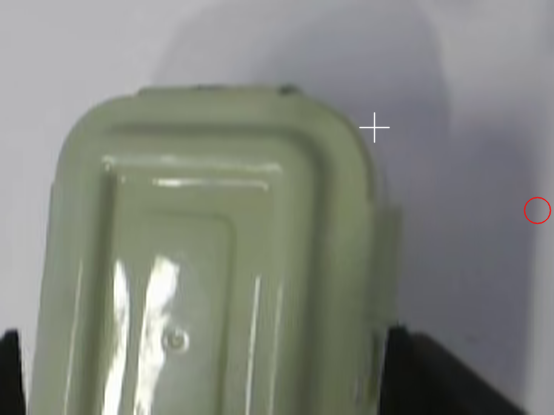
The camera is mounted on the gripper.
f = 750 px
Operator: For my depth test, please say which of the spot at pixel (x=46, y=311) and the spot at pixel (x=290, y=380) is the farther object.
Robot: the spot at pixel (x=46, y=311)
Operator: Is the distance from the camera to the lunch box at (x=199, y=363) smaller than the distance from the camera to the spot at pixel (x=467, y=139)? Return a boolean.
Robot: true
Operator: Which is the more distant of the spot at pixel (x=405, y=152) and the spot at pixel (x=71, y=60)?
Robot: the spot at pixel (x=71, y=60)
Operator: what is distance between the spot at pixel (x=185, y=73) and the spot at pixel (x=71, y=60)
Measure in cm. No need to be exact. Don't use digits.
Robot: five centimetres
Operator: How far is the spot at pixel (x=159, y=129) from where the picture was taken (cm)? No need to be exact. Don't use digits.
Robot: twenty-one centimetres
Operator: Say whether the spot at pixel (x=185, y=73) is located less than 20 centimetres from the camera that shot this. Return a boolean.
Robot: false
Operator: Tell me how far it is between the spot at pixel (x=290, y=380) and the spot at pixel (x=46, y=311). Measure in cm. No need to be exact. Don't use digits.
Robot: eight centimetres
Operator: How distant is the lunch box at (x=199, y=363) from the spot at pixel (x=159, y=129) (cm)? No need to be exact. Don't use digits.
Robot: six centimetres
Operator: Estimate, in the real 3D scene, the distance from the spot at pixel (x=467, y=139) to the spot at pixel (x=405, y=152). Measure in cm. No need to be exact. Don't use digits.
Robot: two centimetres
